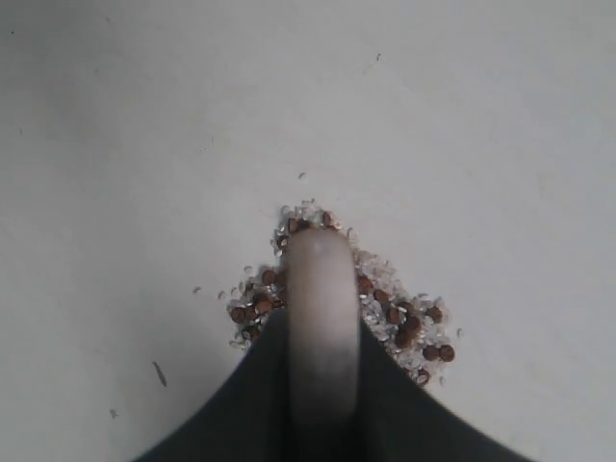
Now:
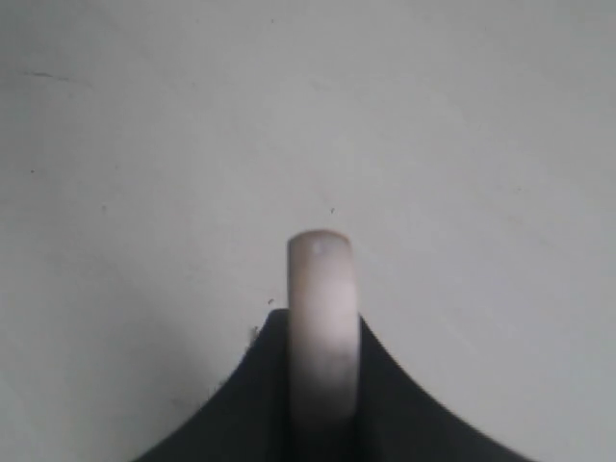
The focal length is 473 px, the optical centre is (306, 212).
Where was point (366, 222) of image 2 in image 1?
[421, 76]
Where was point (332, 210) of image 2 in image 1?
[377, 62]
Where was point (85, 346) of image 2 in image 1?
[93, 233]
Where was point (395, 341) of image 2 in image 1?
[457, 221]
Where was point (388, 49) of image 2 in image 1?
out of view
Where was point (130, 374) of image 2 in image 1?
[146, 264]
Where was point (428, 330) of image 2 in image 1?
[501, 207]
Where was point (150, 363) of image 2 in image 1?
[167, 251]
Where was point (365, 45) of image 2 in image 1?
out of view
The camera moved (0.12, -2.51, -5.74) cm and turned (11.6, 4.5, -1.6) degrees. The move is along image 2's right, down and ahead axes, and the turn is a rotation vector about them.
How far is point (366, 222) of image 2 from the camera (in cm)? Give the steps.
Same point in image 1: (421, 76)
Lens distortion: small
Without the rotation = (421, 76) rotated by (-11.6, -4.5, 1.6) degrees = (381, 179)
Disparity in y = 179 − 222 = -43 px
Pixels from centre = 179 − 212 = -33 px
Depth = (focal length × move down − pixels from centre × move ahead) / disparity = (473 × (-2.51) − (-33) × (-5.74)) / (-43) = (-1187.23 − 189.42) / (-43) = -1376.65 / (-43) = 32.0 cm
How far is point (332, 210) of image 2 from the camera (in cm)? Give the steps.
Same point in image 1: (377, 62)
Lens distortion: small
Without the rotation = (377, 62) rotated by (-11.6, -4.5, 1.6) degrees = (340, 165)
Disparity in y = 165 − 210 = -45 px
Pixels from centre = 165 − 212 = -47 px
Depth = (focal length × move down − pixels from centre × move ahead) / disparity = (473 × (-2.51) − (-47) × (-5.74)) / (-45) = (-1187.23 − 269.78) / (-45) = -1457.01 / (-45) = 32.4 cm
